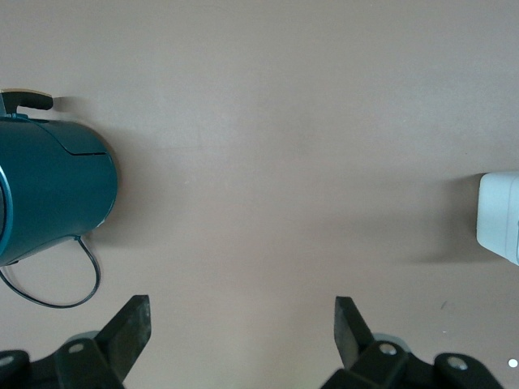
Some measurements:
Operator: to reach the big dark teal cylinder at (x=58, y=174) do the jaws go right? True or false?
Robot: false
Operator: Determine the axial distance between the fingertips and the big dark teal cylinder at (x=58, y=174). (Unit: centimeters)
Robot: 32.2
